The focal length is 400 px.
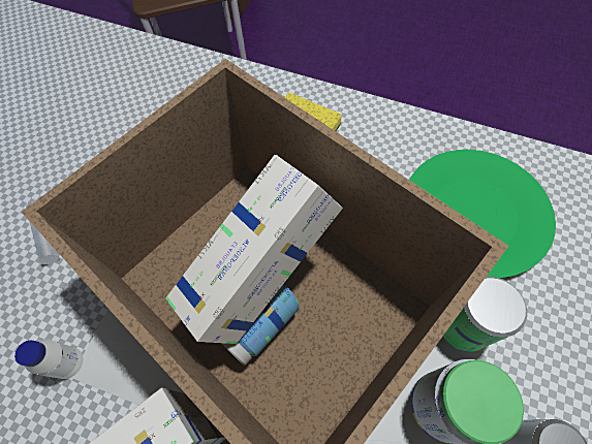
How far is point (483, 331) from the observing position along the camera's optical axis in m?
0.463

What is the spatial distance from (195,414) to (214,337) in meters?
0.083

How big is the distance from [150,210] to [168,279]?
0.115 meters

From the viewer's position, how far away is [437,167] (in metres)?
0.679

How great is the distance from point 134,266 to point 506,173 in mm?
626

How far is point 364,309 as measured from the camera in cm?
58.2

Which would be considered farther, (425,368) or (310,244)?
(425,368)

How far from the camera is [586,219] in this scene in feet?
2.115

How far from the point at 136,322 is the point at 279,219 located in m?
0.172

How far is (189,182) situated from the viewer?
0.598 m

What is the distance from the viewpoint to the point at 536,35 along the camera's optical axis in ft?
7.072

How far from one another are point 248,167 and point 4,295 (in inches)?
17.01

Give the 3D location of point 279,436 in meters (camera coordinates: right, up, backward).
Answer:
(-0.022, -0.276, -0.508)

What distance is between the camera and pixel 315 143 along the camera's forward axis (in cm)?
48.4

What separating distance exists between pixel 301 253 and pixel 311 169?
0.129m

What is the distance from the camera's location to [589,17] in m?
2.212

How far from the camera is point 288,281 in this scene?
0.604m

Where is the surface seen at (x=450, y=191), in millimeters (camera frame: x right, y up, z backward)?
(258, 51, -668)

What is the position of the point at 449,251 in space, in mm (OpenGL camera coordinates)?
(171, -33, -445)

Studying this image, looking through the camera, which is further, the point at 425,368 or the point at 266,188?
the point at 425,368
